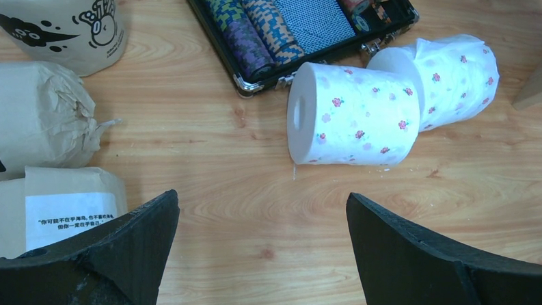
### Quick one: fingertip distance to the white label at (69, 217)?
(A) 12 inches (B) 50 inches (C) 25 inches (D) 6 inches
D

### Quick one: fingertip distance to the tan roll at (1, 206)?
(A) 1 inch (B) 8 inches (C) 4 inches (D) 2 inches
B

